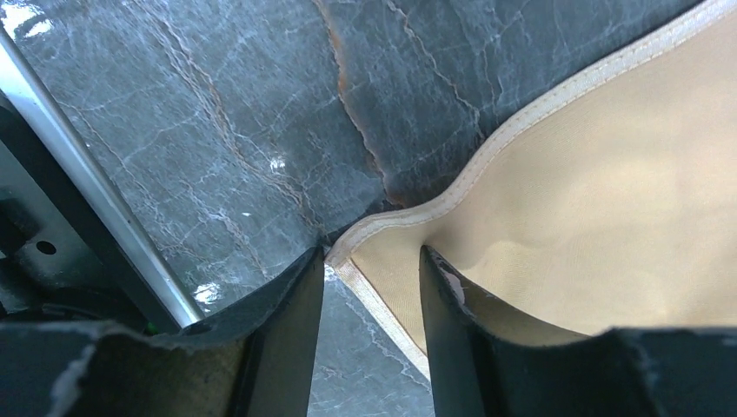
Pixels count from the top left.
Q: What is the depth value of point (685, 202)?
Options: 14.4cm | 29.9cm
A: 14.4cm
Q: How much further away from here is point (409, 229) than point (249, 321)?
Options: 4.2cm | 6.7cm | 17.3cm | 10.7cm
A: 6.7cm
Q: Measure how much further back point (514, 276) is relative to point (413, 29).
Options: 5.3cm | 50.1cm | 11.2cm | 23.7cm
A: 5.3cm
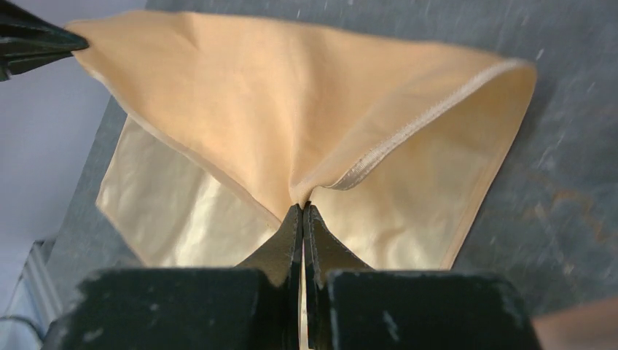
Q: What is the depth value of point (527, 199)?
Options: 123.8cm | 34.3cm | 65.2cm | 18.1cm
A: 18.1cm
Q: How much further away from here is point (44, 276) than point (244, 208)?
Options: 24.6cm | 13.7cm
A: 24.6cm
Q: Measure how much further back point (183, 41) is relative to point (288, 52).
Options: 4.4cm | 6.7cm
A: 6.7cm
